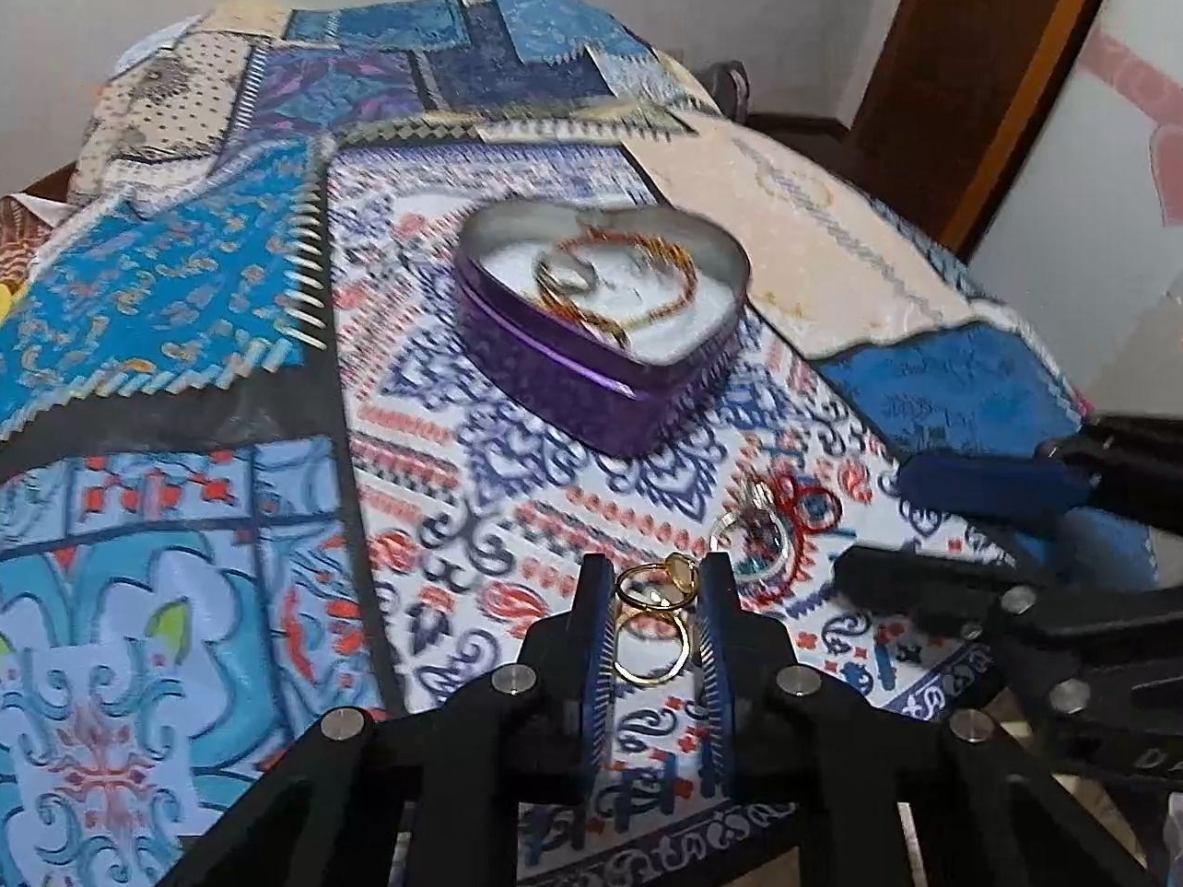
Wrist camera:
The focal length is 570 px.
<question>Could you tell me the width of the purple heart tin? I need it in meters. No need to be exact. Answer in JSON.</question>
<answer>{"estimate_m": 0.08}</answer>
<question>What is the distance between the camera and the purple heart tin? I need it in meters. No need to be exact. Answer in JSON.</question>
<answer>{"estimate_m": 0.14}</answer>
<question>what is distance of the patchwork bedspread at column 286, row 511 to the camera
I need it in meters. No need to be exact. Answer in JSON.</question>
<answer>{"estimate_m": 0.13}</answer>
